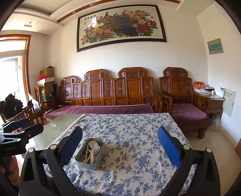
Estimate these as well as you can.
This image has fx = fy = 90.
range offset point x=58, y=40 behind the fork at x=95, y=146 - 1126 mm
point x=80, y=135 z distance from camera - 107 mm
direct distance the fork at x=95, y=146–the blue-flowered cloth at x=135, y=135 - 296 mm
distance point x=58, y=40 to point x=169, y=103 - 2843 mm
